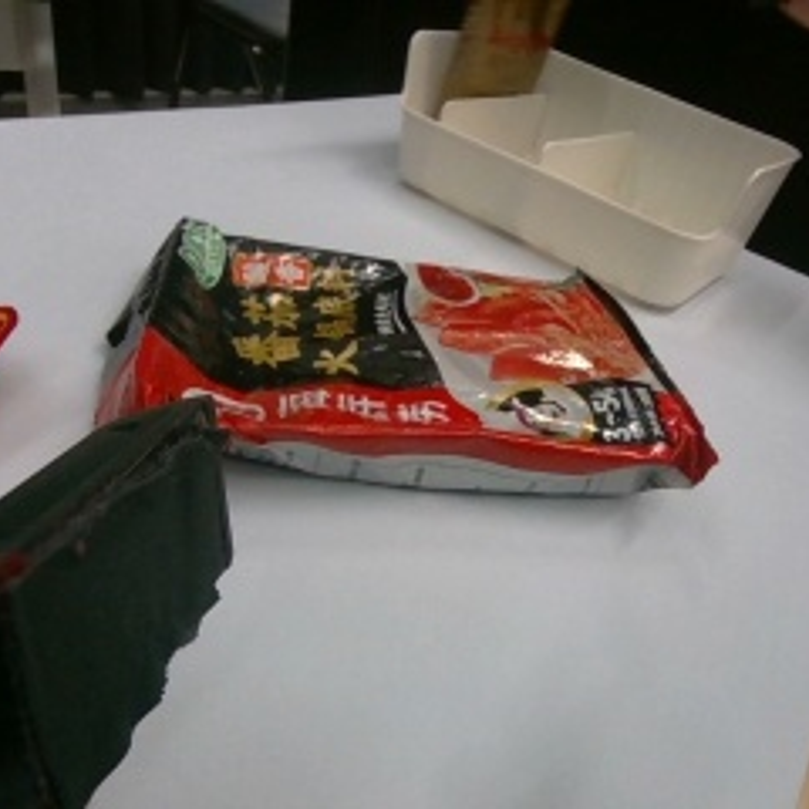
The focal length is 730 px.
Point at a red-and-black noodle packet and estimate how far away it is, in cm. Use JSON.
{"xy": [402, 362], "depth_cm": 27.6}
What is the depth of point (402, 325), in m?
0.295
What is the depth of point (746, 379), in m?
0.394
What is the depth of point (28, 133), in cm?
40.8
